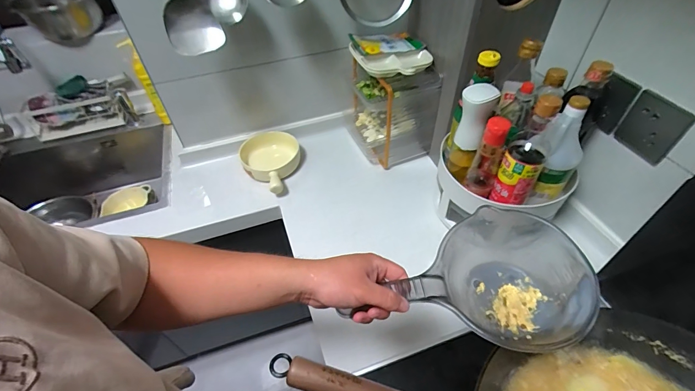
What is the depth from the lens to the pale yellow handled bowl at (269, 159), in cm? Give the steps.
Opposite edges: (244, 141), (295, 171)
Real size across the view ≈ 14.7 cm
Size in pixels = √((295 - 244)² + (171 - 141)²) = 59 px
Focal length ≈ 340 px
Distance from the camera = focal length × real size / size in pixels = 340 × 14.7 / 59 = 84.7 cm
